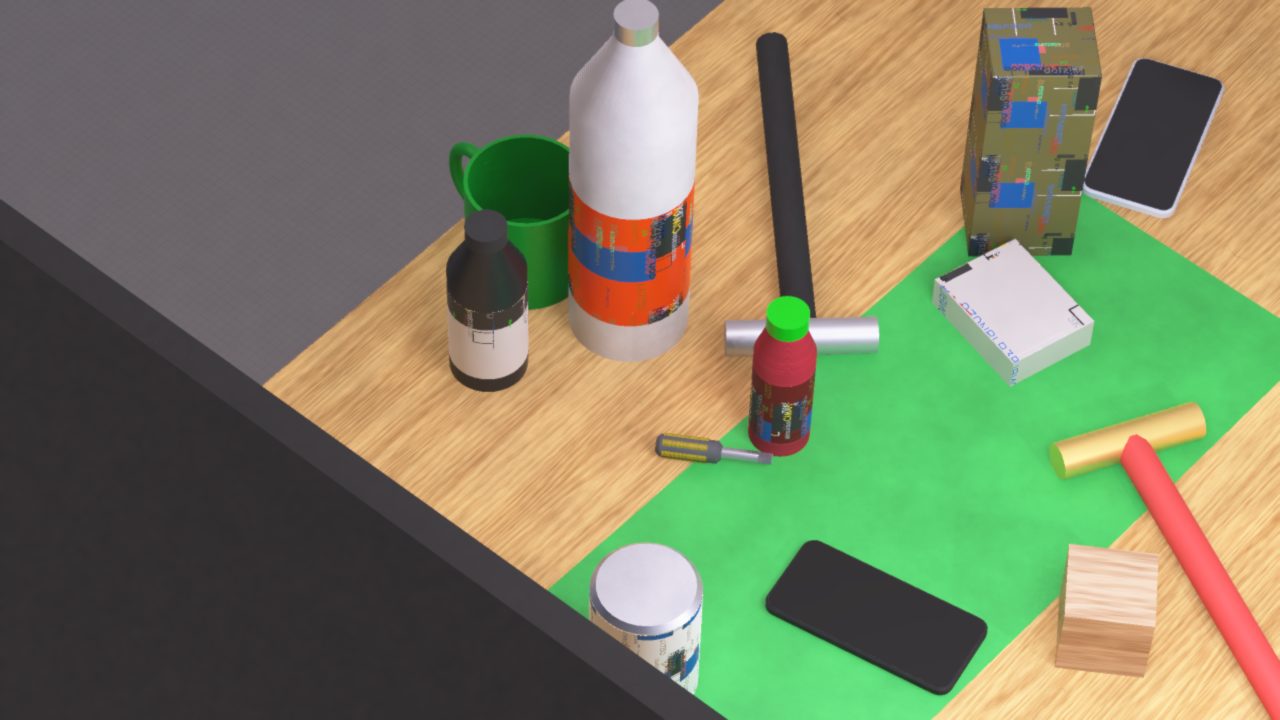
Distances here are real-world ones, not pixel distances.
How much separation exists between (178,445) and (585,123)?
1.905ft

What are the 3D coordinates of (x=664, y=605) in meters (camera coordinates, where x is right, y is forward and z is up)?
(0.016, 2.309, -0.159)

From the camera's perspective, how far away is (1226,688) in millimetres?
2410

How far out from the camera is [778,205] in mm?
2650

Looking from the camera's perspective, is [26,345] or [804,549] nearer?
[26,345]

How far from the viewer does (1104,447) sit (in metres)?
2.51

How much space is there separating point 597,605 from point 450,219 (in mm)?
1252

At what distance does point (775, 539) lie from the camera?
2.48m

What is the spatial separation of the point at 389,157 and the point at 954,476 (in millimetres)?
1185

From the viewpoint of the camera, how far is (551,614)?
1.75 meters

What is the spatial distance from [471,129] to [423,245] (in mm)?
162

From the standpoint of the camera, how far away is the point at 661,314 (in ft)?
8.37

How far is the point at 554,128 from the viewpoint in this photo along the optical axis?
359.8cm

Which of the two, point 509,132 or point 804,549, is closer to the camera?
point 804,549

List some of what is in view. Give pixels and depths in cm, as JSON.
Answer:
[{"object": "box", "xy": [1012, 312], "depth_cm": 258.0}, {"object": "phone", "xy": [1153, 138], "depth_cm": 272.0}]

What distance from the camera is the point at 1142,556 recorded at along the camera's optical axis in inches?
94.63

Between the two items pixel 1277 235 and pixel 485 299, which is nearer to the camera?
pixel 485 299

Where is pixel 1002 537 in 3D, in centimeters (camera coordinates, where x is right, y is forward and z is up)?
(25.3, 248.7, -12.4)
